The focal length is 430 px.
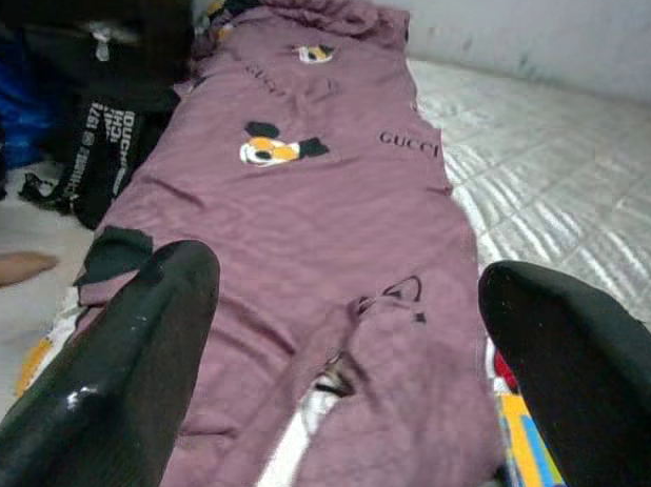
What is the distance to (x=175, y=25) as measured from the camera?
41.13 inches

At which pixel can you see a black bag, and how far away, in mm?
(115, 142), 927 mm

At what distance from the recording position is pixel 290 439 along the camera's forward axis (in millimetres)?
238

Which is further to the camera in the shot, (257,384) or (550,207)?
(550,207)

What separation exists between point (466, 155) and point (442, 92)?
14.02 inches

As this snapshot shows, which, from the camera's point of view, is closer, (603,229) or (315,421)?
(315,421)

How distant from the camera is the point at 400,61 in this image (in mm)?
1097

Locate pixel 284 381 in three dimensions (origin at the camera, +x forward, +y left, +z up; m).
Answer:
(0.290, 0.028, -0.094)

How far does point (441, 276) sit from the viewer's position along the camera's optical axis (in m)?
0.444

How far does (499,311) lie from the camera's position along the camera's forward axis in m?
0.094

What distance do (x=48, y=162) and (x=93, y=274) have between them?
927 mm

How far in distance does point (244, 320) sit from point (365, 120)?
0.508 metres

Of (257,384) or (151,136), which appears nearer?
(257,384)

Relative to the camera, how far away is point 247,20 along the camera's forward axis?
1099 millimetres

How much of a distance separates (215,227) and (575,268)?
46.2cm

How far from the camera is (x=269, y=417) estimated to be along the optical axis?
0.260 meters

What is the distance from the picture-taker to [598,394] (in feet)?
0.206

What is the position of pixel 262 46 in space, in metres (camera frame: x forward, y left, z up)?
(0.957, 0.141, 0.441)
